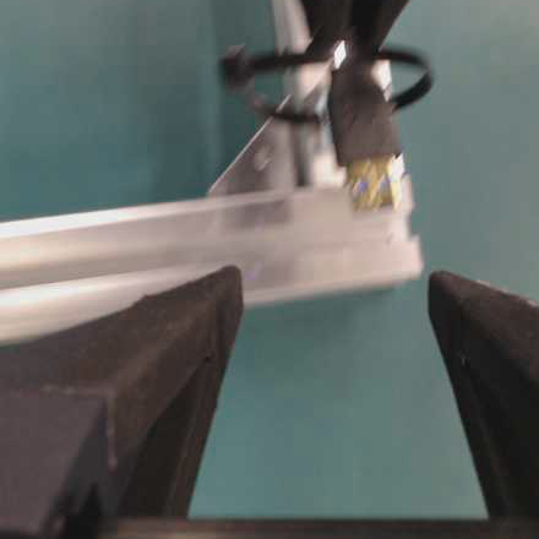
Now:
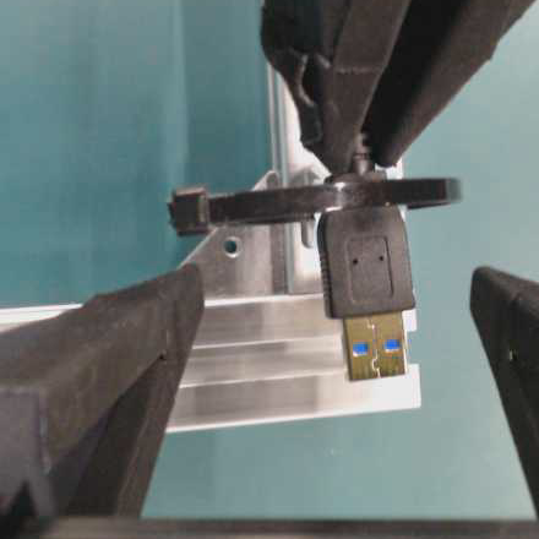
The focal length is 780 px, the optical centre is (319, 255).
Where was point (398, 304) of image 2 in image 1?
[387, 151]
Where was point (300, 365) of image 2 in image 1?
[321, 246]
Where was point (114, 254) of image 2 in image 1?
[167, 185]
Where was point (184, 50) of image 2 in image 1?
[212, 27]
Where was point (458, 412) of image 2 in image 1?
hidden
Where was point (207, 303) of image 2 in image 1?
[244, 200]
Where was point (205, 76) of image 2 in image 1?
[229, 45]
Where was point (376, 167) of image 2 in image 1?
[361, 54]
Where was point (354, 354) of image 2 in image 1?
[357, 194]
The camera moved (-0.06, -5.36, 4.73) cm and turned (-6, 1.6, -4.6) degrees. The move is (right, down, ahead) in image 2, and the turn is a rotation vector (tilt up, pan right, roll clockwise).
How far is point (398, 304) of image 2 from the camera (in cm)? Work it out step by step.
In image 1: (387, 151)
Lens distortion: small
Without the rotation = (387, 151) rotated by (6, -1.6, 4.6) degrees = (378, 72)
Shift in y = 72 - 304 = -232 px
Pixels from centre = 72 - 255 = -183 px
Depth = (focal length * move down - pixels from centre * move ahead) / shift = (780 * (-5.36) - (-183) * 4.73) / (-232) = (-4180.8 - (-865.59)) / (-232) = -3315.21 / (-232) = 14.3 cm
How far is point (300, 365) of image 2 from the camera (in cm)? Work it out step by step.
In image 1: (321, 246)
Lens distortion: small
Without the rotation = (321, 246) rotated by (6, -1.6, 4.6) degrees = (303, 163)
Shift in y = 163 - 365 = -202 px
Pixels from centre = 163 - 255 = -92 px
Depth = (focal length * move down - pixels from centre * move ahead) / shift = (780 * (-5.36) - (-92) * 4.73) / (-202) = (-4180.8 - (-435.16)) / (-202) = -3745.64 / (-202) = 18.5 cm
